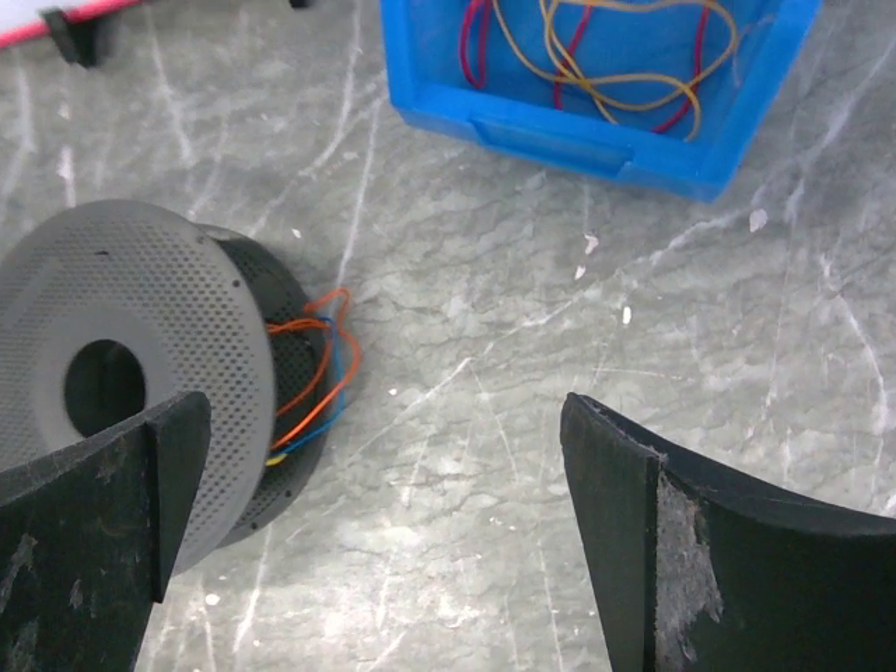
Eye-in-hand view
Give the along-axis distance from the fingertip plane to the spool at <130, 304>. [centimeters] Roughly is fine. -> 13cm
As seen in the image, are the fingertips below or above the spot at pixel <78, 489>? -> above
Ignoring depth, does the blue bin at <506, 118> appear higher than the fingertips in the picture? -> yes
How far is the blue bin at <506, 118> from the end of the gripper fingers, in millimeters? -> 170mm
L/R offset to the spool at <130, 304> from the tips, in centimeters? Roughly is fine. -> left: 13cm
